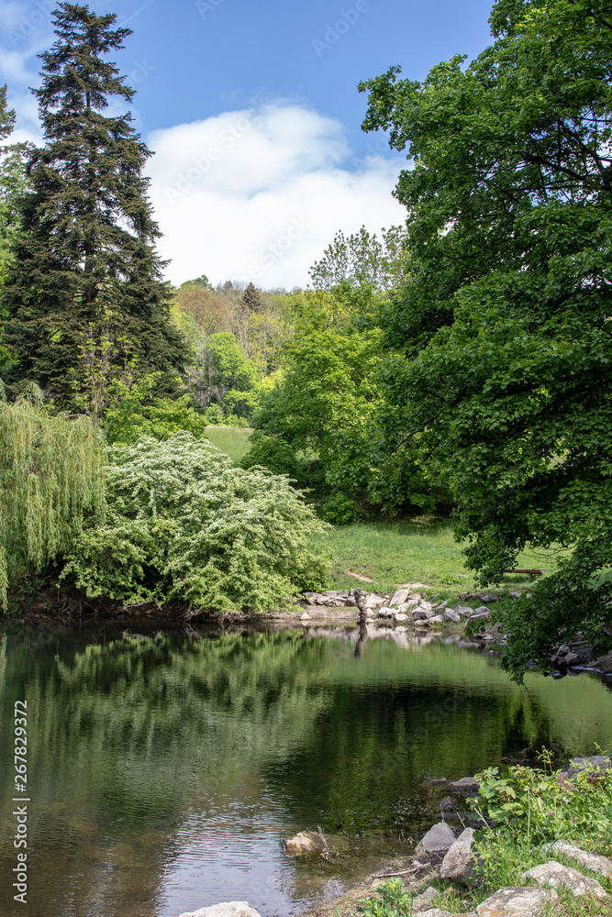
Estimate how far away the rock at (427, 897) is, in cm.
516.0
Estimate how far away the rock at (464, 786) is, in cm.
907.8
